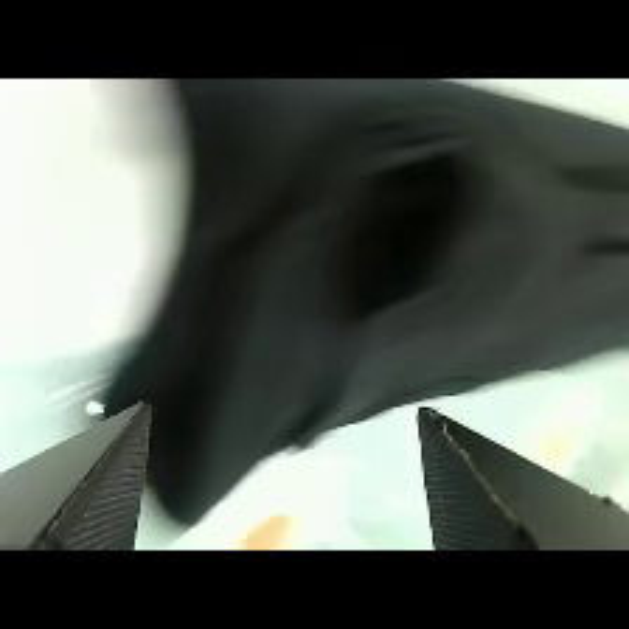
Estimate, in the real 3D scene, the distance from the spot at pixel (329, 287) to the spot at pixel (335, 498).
Approx. 15.0 cm.

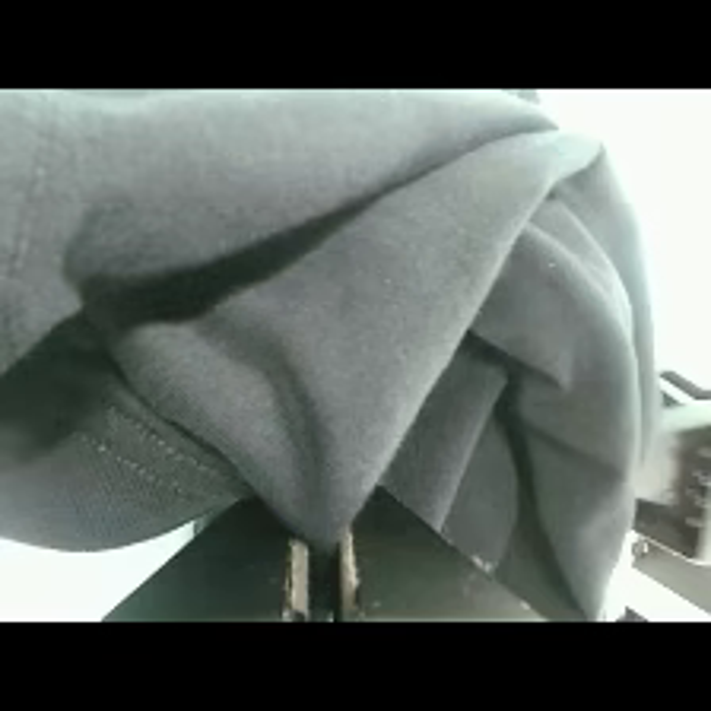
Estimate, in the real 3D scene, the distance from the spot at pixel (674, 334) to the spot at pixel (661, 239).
Approx. 9.6 cm.

